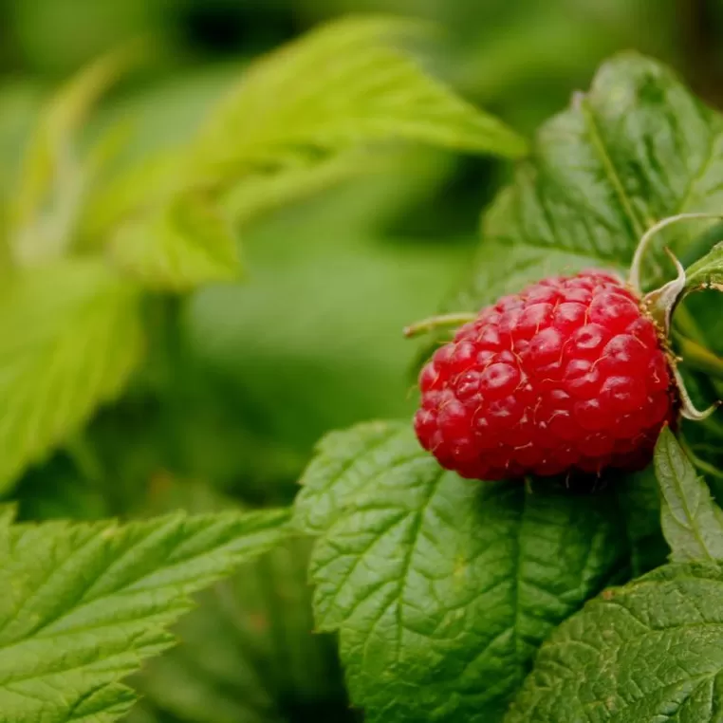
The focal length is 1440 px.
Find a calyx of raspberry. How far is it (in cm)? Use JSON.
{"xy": [668, 303], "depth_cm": 12.2}
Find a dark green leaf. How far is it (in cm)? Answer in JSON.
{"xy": [443, 573], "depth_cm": 12.7}
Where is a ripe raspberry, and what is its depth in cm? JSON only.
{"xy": [549, 384], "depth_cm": 12.0}
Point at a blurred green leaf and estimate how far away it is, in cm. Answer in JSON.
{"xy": [305, 126], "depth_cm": 16.7}
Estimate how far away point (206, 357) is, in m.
0.212
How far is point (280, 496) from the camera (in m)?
0.177
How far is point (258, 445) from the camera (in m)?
0.197
